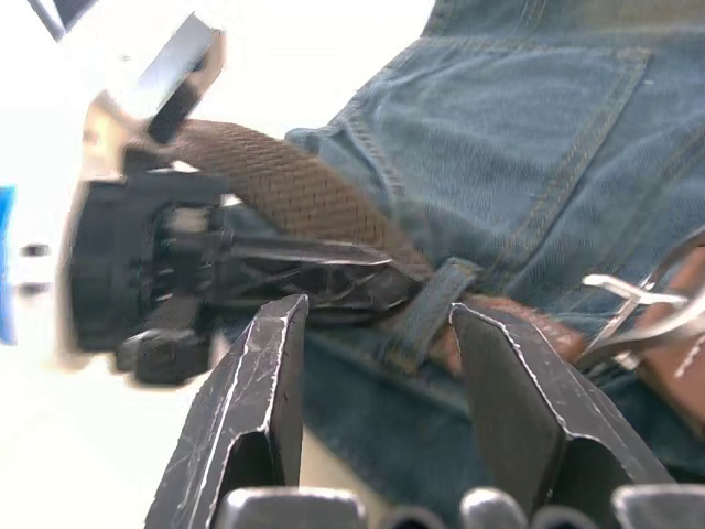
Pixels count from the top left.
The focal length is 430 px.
Please estimate how far the belt at column 299, row 187 lies from the point at column 153, row 205.
About 5.5 cm
how far away is the point at column 632, row 51 from the camera in this shot
About 23.7 cm
